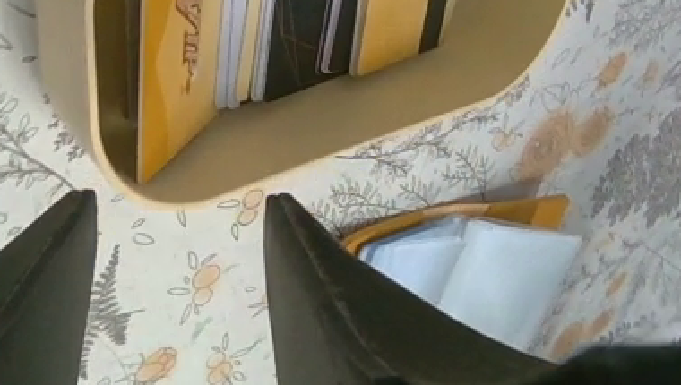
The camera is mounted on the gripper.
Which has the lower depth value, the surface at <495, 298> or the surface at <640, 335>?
the surface at <495, 298>
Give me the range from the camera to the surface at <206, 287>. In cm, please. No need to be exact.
~31 centimeters
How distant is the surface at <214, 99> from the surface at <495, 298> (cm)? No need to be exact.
~24 centimeters
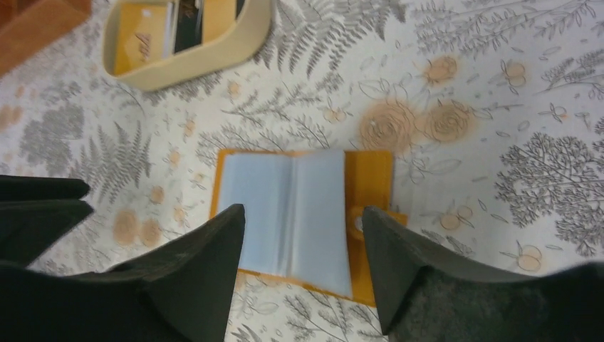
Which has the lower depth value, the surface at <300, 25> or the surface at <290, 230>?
the surface at <290, 230>
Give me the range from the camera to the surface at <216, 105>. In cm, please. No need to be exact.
~30 centimeters
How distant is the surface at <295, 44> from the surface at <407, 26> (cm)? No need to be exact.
~9 centimeters
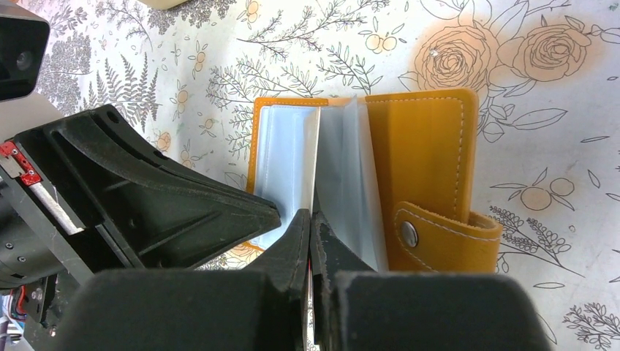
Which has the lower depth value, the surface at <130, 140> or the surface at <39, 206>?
the surface at <39, 206>
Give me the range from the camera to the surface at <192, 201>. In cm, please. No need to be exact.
~17 centimeters
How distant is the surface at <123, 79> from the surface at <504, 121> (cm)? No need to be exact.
~34 centimeters
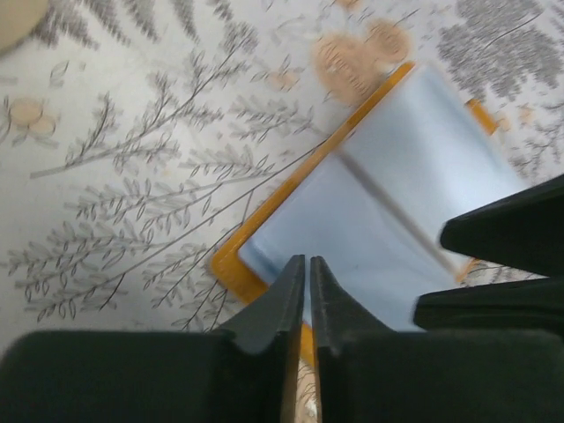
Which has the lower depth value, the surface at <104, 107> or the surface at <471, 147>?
the surface at <104, 107>
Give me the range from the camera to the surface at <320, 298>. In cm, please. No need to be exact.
~10 centimeters
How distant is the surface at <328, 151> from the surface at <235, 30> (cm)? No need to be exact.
~8 centimeters
